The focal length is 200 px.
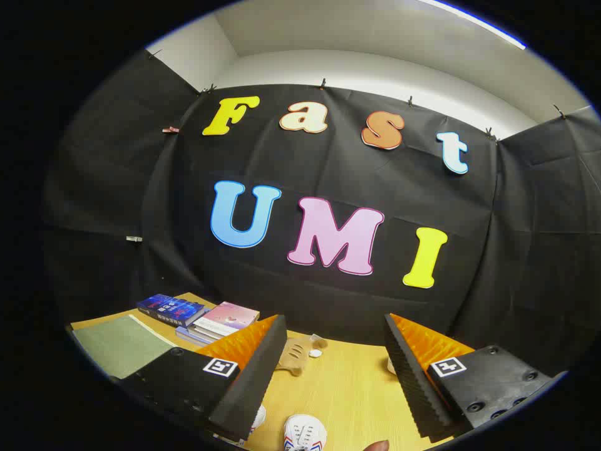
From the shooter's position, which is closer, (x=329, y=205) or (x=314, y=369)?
(x=314, y=369)

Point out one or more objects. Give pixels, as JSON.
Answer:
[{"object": "wooden table", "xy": [340, 389]}, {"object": "white shoe", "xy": [304, 433]}, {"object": "grey-green mat", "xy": [121, 344]}]

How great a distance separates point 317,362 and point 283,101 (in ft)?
4.481

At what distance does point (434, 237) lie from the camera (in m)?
0.757

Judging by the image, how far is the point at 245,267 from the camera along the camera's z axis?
0.894m

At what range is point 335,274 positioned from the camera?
32.04 inches

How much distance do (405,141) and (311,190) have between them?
533 millimetres

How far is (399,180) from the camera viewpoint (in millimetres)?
805

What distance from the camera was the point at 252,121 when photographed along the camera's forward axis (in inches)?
37.52

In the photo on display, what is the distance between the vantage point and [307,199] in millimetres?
859

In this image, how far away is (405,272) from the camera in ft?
2.508

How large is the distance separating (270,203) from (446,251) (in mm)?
820

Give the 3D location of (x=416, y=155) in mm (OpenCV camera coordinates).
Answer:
(525, -388, 801)

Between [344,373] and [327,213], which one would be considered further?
[327,213]

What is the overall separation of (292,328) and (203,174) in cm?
96.9

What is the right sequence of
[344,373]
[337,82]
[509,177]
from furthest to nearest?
[337,82] → [509,177] → [344,373]

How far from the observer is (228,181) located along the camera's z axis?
0.939 metres

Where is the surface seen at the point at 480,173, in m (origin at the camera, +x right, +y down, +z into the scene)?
(0.907, -0.335, 0.728)
